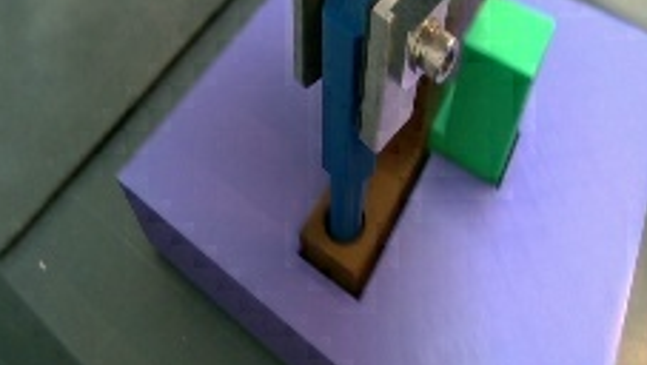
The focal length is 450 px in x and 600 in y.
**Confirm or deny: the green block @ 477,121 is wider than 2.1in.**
No.

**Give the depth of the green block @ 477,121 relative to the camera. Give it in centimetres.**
About 20.3cm.

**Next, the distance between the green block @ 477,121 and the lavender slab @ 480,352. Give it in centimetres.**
About 7.6cm.

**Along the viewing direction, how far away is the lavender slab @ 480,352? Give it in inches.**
About 7.2in.

